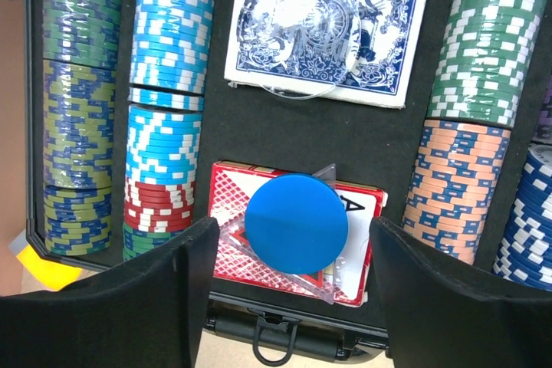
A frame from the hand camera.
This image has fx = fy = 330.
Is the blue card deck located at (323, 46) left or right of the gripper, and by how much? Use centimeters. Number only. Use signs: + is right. +1.4
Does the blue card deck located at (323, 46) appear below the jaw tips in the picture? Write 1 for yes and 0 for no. 0
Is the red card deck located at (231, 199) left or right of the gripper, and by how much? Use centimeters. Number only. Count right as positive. -3.4
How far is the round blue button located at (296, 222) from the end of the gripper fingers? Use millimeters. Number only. 8
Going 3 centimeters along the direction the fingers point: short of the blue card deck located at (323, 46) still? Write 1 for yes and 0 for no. 1
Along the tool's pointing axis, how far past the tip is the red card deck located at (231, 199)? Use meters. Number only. 0.025
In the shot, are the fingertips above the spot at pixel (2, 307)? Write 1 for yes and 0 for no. 1
